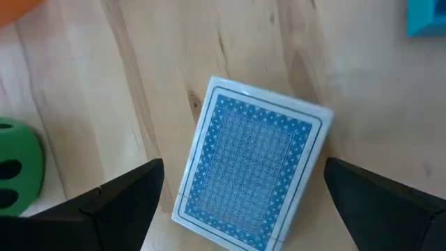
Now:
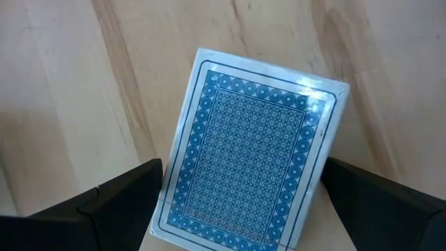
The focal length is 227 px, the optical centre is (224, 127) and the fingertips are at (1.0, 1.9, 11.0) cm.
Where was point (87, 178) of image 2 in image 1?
[111, 170]
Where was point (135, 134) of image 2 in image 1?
[144, 137]
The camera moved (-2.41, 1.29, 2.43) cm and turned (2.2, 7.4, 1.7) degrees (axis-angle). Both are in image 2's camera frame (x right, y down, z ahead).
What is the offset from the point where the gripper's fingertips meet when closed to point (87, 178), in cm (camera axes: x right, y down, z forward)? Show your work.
Match in image 1: (111, 170)
Lens distortion: small
Corrected for the turn = (111, 170) rotated by (-2.2, -7.4, -1.7) degrees = (72, 187)
Shift in x = 72 − 87 = -15 px
Pixels from centre = 72 − 224 = -152 px
Depth = (focal length × move right − pixels from centre × move ahead) / shift = (227 × (-2.41) − (-152) × 2.43) / (-15) = (-547.07 − (-369.36)) / (-15) = -177.71 / (-15) = 11.8 cm
Right of the camera = (x − centre x) × depth / focal length = (87 − 224) × 11.8 / 227 = -7.1 cm
Down from the camera = (y − centre y) × depth / focal length = (178 − 127) × 11.8 / 227 = 2.7 cm
From the fingertips = (right, down, depth) − fingertips = (-7.1, 2.7, 11.8) − (1.0, 1.9, 11.0) = (-8.1, 0.8, 0.8) cm
Would closing now pinch that exact spot? no
